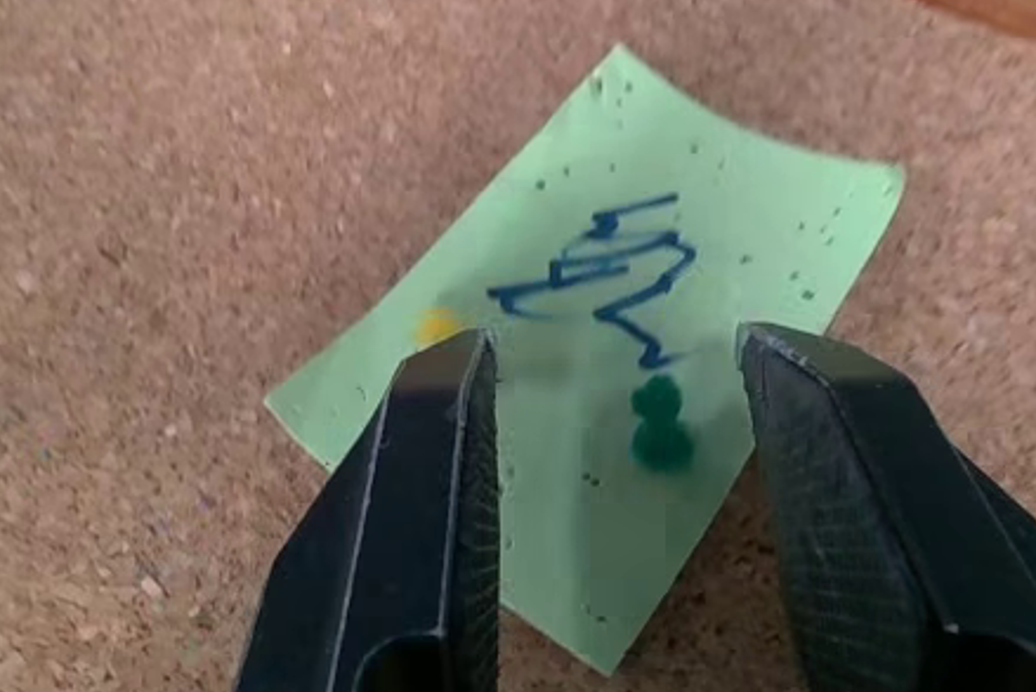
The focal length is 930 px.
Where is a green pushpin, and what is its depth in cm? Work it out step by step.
Pixel: (657, 426)
Endpoints: (663, 376), (663, 471)
Size in the image = 471 - 376 = 95 px
Actual size ~ 1.3 cm
Distance = focal length * actual size / size in the image = 930 * 1.3 / 95 = 12.7 cm
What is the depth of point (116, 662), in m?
0.109
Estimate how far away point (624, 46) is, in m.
0.159
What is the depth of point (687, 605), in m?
0.111
